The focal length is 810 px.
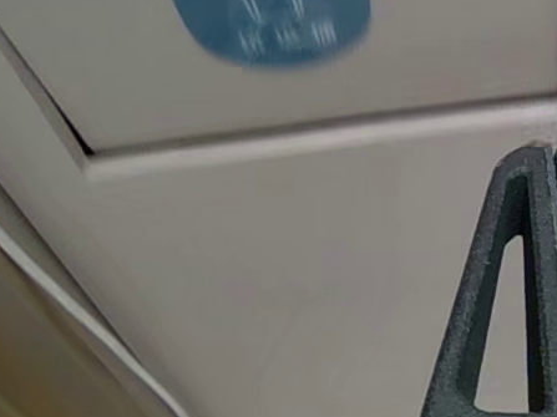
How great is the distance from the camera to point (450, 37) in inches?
16.95

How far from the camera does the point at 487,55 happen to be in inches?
17.27

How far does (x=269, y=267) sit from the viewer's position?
1.856ft

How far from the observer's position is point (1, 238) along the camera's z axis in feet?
1.58

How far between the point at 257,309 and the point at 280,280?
3.7 centimetres

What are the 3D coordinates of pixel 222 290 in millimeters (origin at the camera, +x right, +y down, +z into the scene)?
(-35, 56, 585)

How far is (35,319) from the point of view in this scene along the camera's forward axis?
539 millimetres

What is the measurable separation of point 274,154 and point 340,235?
0.276 ft

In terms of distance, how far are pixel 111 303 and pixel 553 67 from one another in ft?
1.11

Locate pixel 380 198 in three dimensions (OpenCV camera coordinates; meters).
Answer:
(0.065, -0.007, 0.514)

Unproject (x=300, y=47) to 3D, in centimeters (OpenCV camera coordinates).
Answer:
(1.4, -8.6, 44.2)

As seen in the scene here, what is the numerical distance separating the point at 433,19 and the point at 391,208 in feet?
0.46

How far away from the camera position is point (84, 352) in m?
0.58

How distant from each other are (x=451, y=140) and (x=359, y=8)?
10.3 centimetres

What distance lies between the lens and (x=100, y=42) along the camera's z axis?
0.45 meters

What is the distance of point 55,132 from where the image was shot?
48.2 centimetres

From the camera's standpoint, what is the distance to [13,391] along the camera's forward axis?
0.60 m

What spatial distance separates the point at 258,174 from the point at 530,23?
18.4cm
